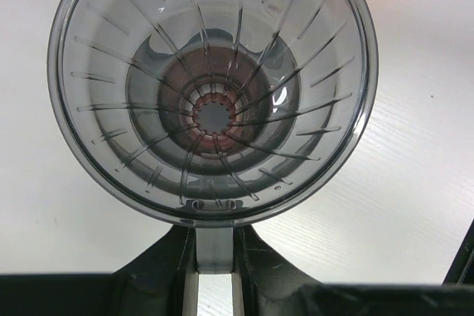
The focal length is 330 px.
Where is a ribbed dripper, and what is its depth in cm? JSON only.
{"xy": [113, 102], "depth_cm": 11.9}
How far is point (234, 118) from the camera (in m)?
0.164
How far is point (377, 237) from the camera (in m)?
0.326
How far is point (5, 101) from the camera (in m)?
0.320
